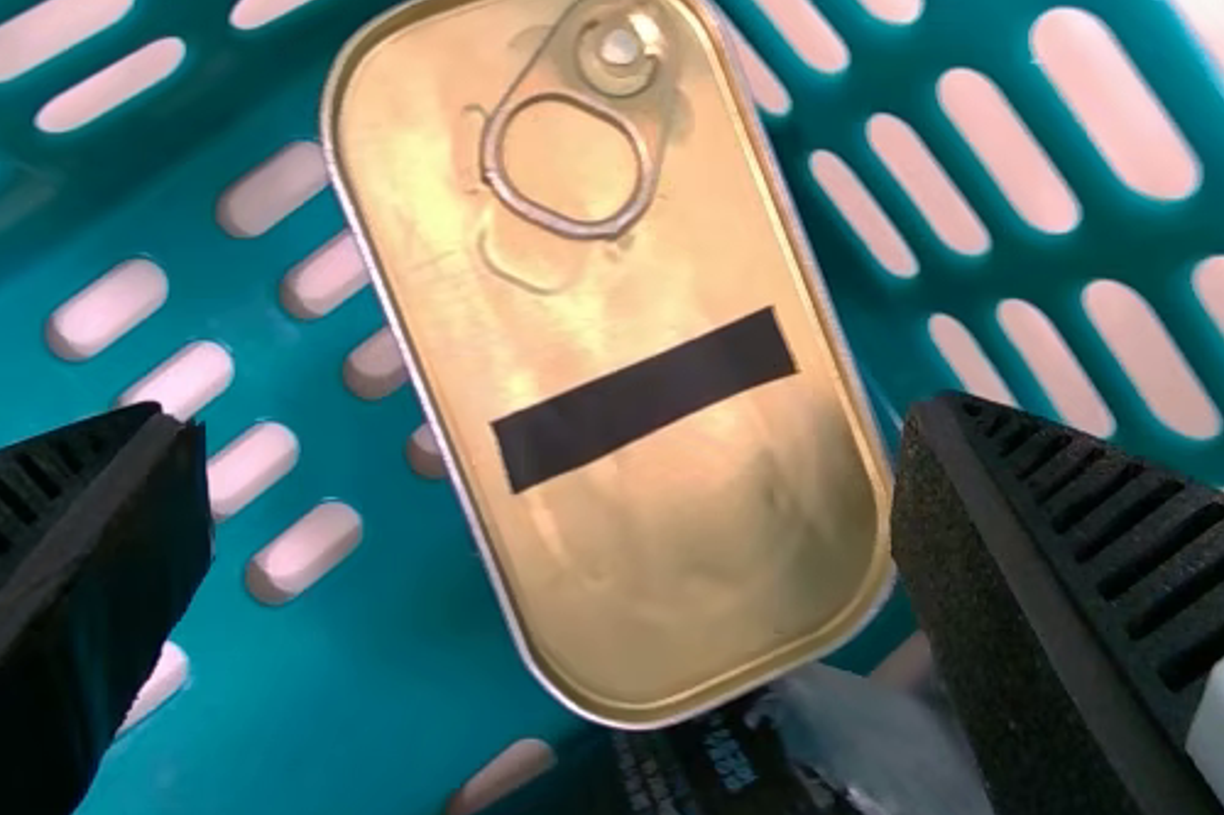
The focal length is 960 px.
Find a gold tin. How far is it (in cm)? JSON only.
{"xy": [571, 211], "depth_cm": 13.0}
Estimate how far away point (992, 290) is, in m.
0.14
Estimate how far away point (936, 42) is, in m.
0.12
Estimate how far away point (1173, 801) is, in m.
0.06
